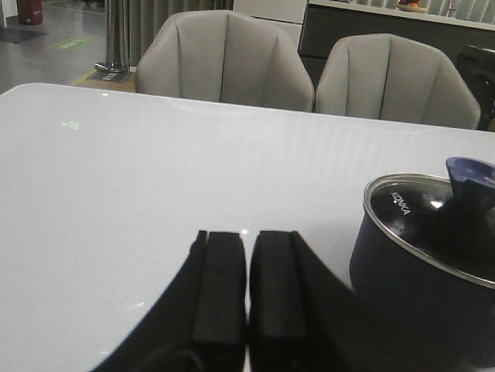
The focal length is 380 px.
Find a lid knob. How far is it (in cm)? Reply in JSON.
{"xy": [472, 176], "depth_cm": 31.0}
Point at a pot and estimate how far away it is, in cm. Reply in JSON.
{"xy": [423, 257], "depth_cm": 27.6}
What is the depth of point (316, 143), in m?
0.715
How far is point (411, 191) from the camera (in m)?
0.399
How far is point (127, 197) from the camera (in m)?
0.463
